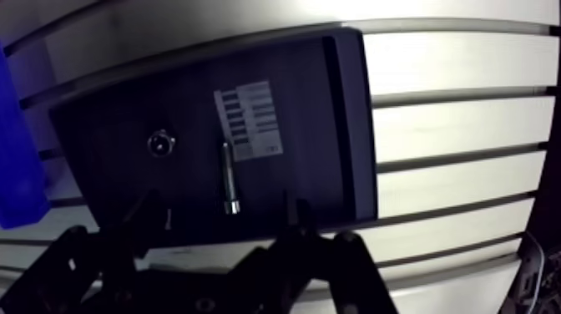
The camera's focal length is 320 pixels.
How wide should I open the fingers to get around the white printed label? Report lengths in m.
0.035
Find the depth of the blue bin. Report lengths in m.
0.205
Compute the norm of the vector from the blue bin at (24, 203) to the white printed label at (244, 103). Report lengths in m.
0.203
